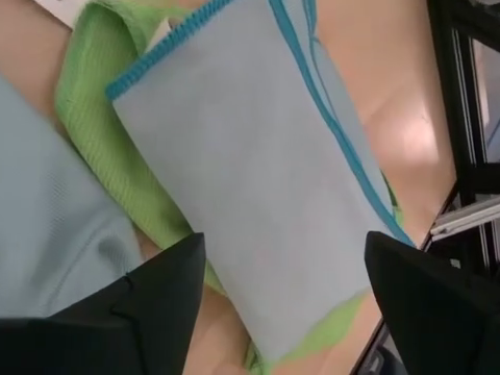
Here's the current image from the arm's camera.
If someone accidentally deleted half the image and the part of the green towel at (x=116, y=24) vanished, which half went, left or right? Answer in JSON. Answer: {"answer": "left"}
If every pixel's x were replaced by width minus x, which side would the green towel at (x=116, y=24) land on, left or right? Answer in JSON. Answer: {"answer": "right"}
